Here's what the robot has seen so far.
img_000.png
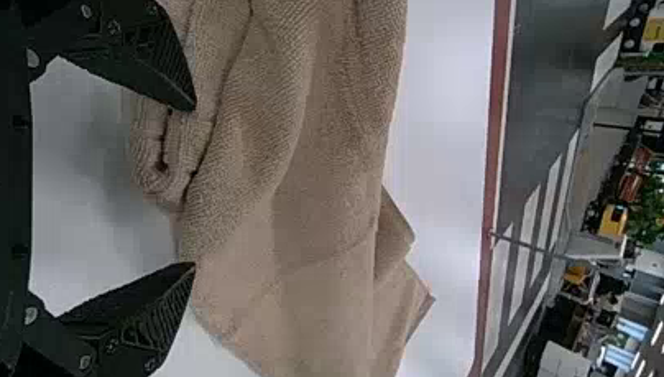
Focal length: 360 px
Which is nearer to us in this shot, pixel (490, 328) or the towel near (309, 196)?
the towel near (309, 196)
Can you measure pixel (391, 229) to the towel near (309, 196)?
about 0.4 ft
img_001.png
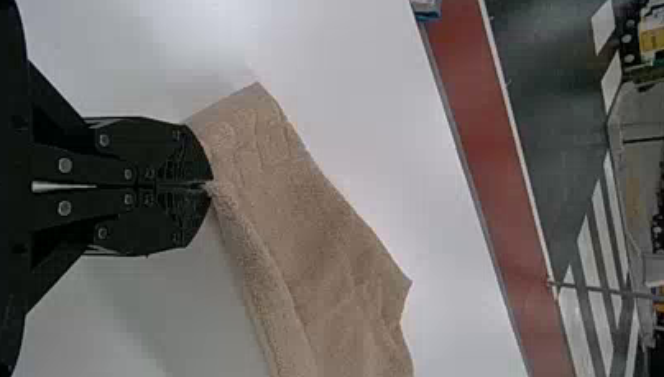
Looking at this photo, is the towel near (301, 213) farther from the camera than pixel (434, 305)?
nope
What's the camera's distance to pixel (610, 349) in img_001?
about 15.0 ft
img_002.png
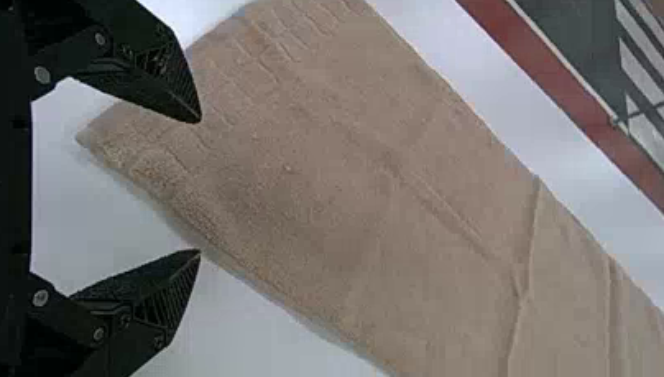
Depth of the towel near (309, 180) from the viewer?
about 1.0 ft
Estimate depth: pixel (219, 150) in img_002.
about 0.9 ft
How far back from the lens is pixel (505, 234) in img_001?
about 8.8 ft
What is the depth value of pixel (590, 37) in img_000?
about 15.3 ft
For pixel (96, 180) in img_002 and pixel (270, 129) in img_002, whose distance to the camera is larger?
pixel (270, 129) in img_002
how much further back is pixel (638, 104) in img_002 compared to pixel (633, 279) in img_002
about 9.9 ft
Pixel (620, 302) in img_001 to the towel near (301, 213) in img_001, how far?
about 21.7 ft
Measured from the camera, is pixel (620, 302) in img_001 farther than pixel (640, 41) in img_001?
nope
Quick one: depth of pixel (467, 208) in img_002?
about 1.3 ft
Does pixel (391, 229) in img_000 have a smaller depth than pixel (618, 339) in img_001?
yep
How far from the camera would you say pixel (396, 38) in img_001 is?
about 1.5 ft
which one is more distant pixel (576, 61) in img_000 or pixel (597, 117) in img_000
pixel (597, 117) in img_000
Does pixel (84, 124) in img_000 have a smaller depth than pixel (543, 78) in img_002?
yep
